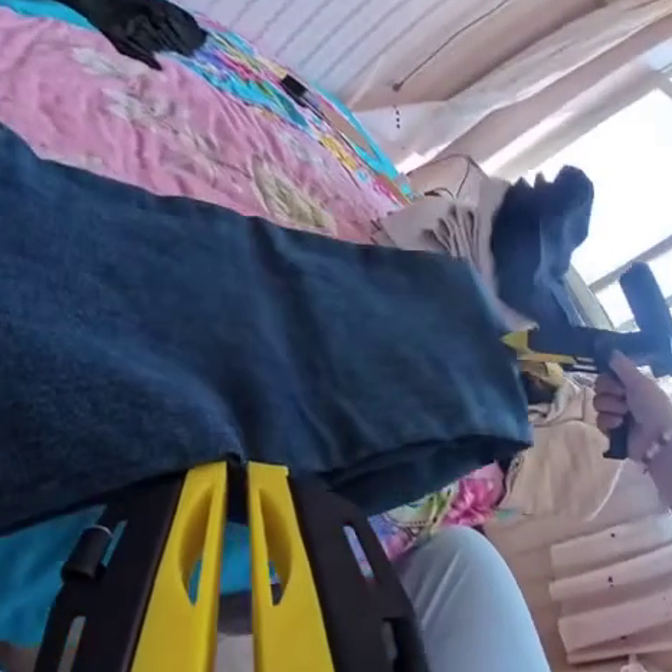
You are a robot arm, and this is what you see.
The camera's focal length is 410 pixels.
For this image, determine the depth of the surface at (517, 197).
26in
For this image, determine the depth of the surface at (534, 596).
58in
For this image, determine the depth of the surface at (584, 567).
55in
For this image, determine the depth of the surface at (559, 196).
25in
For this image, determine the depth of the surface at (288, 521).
3in
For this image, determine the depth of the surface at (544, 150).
80in
